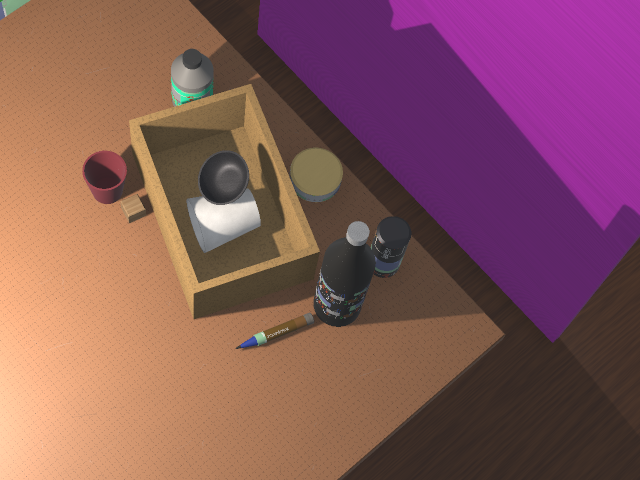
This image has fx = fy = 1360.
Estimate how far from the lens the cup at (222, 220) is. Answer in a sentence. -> Along the camera's viewing axis, the cup at (222, 220) is 2.1m out.
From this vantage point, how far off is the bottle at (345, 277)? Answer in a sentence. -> In camera coordinates, the bottle at (345, 277) has a depth of 1.9m.
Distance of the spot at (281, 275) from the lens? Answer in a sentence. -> Relative to the camera, the spot at (281, 275) sits at a depth of 2.1m.
